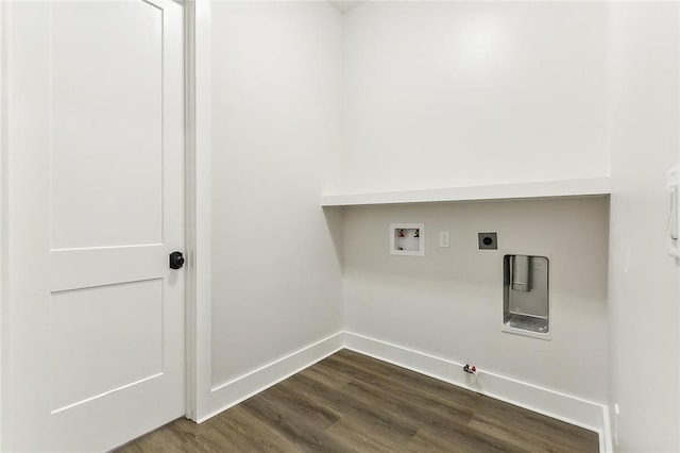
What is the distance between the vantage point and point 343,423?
1.63m

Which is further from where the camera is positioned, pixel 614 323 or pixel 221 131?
pixel 221 131

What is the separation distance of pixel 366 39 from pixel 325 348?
2.49 meters

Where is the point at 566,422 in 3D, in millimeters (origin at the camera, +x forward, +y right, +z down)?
(1623, 1194, 1032)

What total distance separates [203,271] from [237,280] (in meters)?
0.24

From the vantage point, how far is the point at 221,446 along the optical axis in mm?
1464

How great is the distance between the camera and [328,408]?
175cm

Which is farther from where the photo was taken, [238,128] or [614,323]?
[238,128]

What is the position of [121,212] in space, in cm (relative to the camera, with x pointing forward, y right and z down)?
(145, -103, -7)

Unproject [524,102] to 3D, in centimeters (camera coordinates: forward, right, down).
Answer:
(179, 107, -72)

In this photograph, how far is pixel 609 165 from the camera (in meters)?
1.54

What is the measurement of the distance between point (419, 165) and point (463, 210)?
45 centimetres

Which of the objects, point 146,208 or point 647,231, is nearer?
point 647,231

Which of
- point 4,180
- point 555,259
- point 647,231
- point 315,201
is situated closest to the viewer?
point 647,231

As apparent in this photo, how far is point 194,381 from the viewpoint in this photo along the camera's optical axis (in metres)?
1.64

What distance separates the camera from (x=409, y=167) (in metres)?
2.25

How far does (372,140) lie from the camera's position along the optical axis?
8.04 ft

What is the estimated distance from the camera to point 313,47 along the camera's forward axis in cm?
237

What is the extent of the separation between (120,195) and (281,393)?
143cm

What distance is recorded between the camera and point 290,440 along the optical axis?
1.50 m

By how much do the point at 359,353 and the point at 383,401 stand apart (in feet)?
2.21

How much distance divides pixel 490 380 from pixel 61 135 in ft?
8.29

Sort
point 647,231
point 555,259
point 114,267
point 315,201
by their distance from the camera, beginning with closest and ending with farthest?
point 647,231
point 114,267
point 555,259
point 315,201
